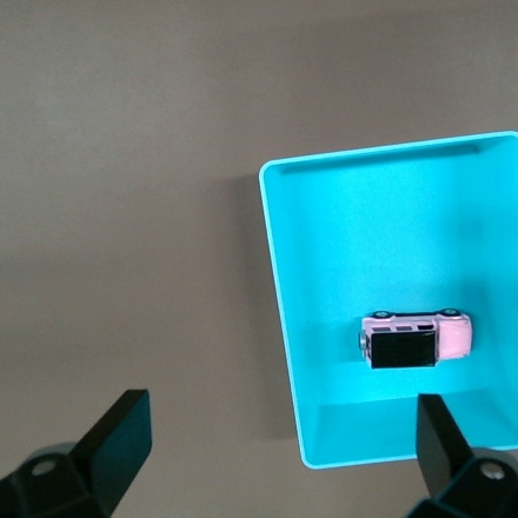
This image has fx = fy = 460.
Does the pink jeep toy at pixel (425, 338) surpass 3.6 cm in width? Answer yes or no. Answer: yes
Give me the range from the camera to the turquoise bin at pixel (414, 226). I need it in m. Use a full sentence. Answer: Relative to the camera, the turquoise bin at pixel (414, 226) sits at a depth of 0.520 m.
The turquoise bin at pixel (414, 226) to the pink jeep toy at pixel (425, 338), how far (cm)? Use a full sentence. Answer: Measured in 3D, the distance from the turquoise bin at pixel (414, 226) to the pink jeep toy at pixel (425, 338) is 12.5 cm.
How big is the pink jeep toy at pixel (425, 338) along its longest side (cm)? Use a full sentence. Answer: Along its longest axis, the pink jeep toy at pixel (425, 338) measures 12.3 cm.
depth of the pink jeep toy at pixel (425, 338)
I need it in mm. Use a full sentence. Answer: From where the picture was taken, the pink jeep toy at pixel (425, 338) is about 482 mm away.
